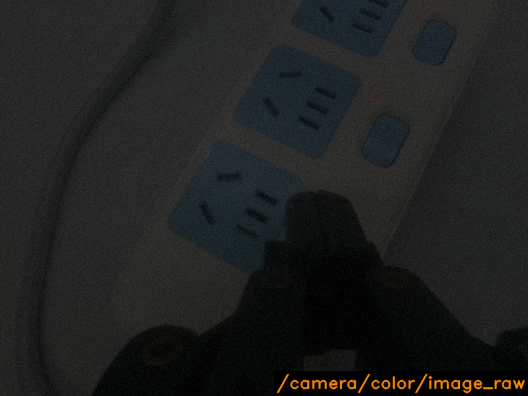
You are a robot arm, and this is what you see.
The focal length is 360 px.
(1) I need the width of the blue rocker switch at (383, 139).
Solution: Roughly 1.1 centimeters.
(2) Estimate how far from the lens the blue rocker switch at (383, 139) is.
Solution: 11.8 centimeters.
